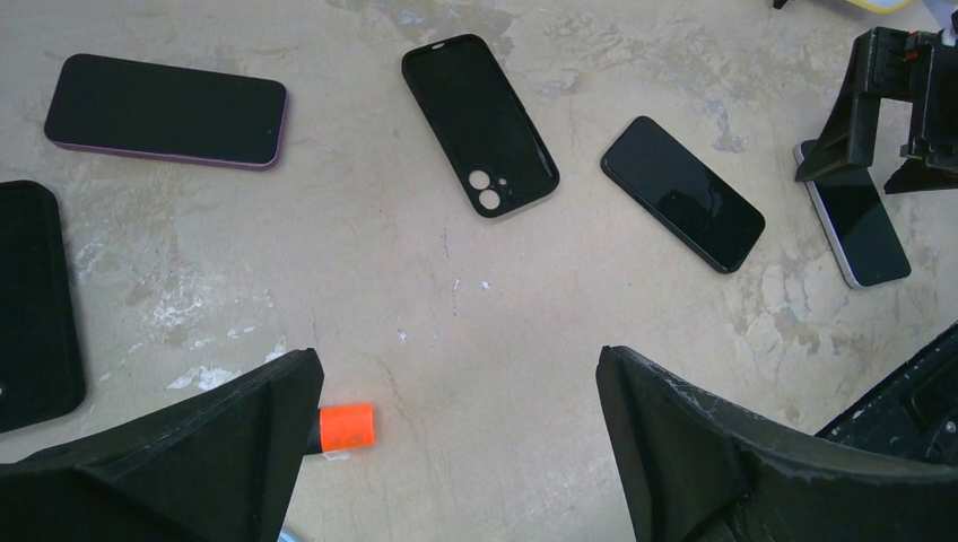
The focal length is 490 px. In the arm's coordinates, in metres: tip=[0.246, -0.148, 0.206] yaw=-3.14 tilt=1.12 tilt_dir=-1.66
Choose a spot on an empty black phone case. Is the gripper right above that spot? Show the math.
Empty black phone case: pixel (479, 121)
Going straight down, the gripper lands at: (419, 389)
Gap right in the picture: about 0.037 m
Gap up in the picture: about 0.210 m
Picture right, in the arm's axes = (cos(yaw), sin(yaw)) = (cos(-3.14), sin(-3.14)) = (-1.000, -0.002)
Picture up, in the arm's axes = (-sin(yaw), cos(yaw)) = (0.002, -1.000)
Move = gap right * picture right + gap up * picture up = 0.037 * (-1.000, -0.002) + 0.210 * (0.002, -1.000) = (-0.037, -0.210) m
Goal = tip + move = (0.246, -0.148) + (-0.037, -0.210) = (0.209, -0.358) m
Distance to move = sqrt((-0.037)^2 + (-0.210)^2) = 0.213 m
Lined up (within 0.02 m)? 0.213 >= 0.02, so no
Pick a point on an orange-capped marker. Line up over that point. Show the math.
Orange-capped marker: pixel (346, 427)
Going straight down, the gripper lands at: (419, 389)
Gap right in the picture: about -0.046 m
Gap up in the picture: about -0.024 m
Picture right, in the arm's axes = (cos(yaw), sin(yaw)) = (cos(-3.14), sin(-3.14)) = (-1.000, -0.002)
Picture up, in the arm's axes = (-sin(yaw), cos(yaw)) = (0.002, -1.000)
Move = gap right * picture right + gap up * picture up = -0.046 * (-1.000, -0.002) + (-0.024) * (0.002, -1.000) = (0.046, 0.024) m
Goal = tip + move = (0.246, -0.148) + (0.046, 0.024) = (0.292, -0.124) m
Distance to move = sqrt(0.046^2 + 0.024^2) = 0.052 m
Lined up already (within 0.02 m)? 0.052 >= 0.02, so no
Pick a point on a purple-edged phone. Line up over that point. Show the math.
Purple-edged phone: pixel (165, 112)
Going straight down, the gripper lands at: (419, 389)
Gap right in the picture: about -0.186 m
Gap up in the picture: about 0.184 m
Picture right, in the arm's axes = (cos(yaw), sin(yaw)) = (cos(-3.14), sin(-3.14)) = (-1.000, -0.002)
Picture up, in the arm's axes = (-sin(yaw), cos(yaw)) = (0.002, -1.000)
Move = gap right * picture right + gap up * picture up = -0.186 * (-1.000, -0.002) + 0.184 * (0.002, -1.000) = (0.186, -0.184) m
Goal = tip + move = (0.246, -0.148) + (0.186, -0.184) = (0.432, -0.332) m
Distance to move = sqrt(0.186^2 + (-0.184)^2) = 0.262 m
Lined up already (within 0.02 m)? 0.262 >= 0.02, so no
